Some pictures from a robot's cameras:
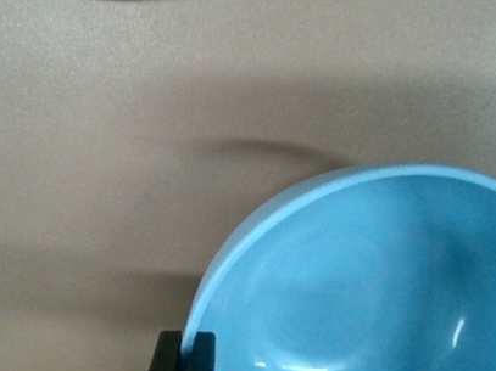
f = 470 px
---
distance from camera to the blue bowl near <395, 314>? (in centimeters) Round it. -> 19 cm
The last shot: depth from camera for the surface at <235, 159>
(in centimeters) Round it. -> 20 cm
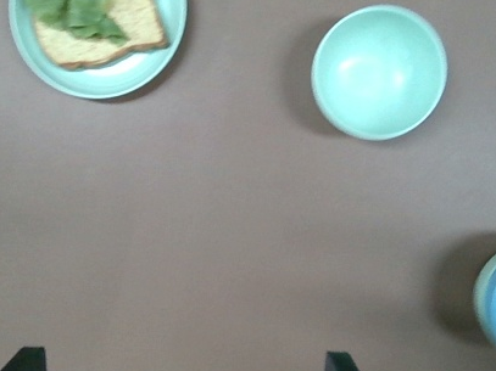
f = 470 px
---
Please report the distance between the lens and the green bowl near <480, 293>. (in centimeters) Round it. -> 52 cm
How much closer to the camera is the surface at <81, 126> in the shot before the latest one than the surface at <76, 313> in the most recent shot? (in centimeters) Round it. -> 38 cm
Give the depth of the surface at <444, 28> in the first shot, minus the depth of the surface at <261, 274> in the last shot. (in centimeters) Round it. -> -38 cm
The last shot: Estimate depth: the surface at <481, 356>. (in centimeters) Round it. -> 57 cm
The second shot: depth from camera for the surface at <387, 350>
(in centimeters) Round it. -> 57 cm
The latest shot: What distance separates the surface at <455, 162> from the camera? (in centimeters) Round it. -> 56 cm
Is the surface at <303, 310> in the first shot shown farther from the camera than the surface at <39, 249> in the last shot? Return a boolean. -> False
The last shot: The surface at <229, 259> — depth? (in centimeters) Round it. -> 57 cm
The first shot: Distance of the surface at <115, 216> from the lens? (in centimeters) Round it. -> 20 cm
